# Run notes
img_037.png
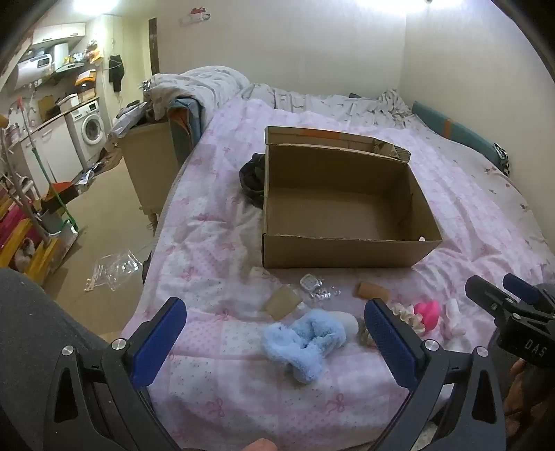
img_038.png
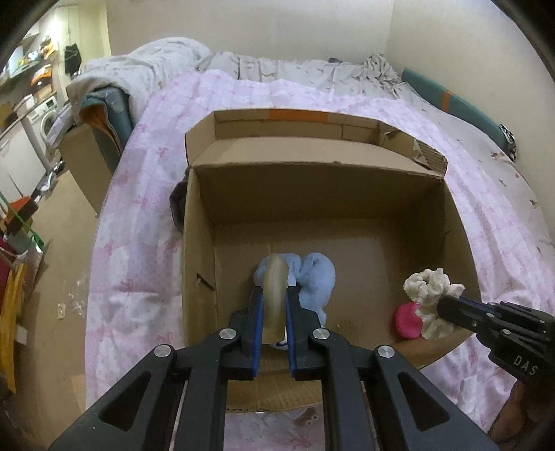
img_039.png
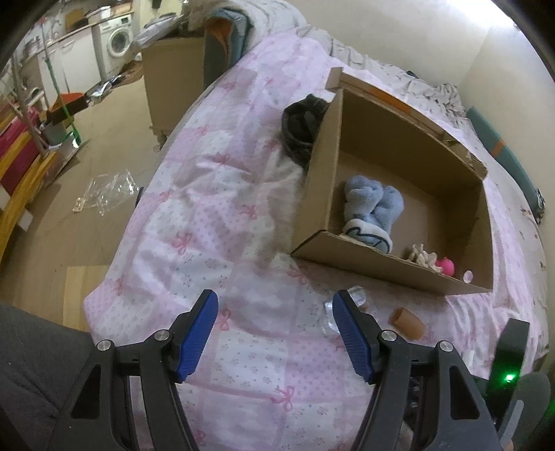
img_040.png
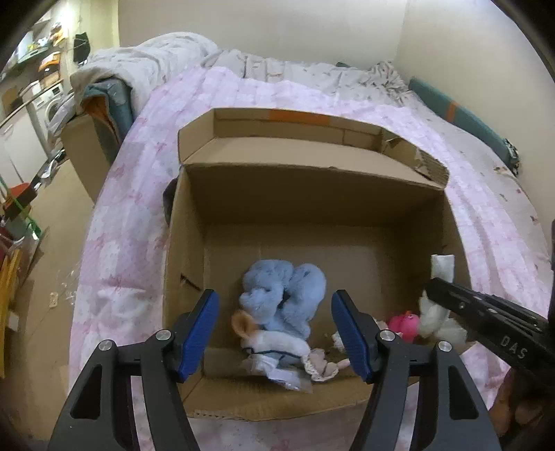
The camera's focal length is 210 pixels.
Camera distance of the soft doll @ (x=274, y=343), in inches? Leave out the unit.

6.7

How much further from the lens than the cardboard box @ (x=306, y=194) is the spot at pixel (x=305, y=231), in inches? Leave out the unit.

2.2

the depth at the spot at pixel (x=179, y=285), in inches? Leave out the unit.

5.6

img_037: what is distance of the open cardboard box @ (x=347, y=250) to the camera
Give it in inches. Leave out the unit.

10.8

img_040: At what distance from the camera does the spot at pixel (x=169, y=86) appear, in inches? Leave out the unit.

16.2

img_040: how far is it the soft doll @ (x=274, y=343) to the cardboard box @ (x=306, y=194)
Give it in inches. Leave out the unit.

5.5

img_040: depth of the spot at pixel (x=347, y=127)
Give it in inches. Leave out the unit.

12.3

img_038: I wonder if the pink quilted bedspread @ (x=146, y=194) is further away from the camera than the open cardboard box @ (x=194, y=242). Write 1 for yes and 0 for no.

1

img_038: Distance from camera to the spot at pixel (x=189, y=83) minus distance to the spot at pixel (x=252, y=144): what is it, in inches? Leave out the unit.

10.7

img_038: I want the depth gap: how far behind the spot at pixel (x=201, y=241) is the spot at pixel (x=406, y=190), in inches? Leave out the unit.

1.5

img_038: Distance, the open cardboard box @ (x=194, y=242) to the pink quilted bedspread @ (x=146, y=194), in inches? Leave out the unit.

7.9

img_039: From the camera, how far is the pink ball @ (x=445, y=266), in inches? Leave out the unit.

9.2

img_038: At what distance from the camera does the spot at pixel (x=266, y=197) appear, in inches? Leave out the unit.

8.3

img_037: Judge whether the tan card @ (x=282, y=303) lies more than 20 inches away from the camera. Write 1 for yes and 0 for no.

0

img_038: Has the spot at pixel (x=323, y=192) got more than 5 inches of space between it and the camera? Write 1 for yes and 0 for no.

1

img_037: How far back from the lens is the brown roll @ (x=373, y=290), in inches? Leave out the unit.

11.2

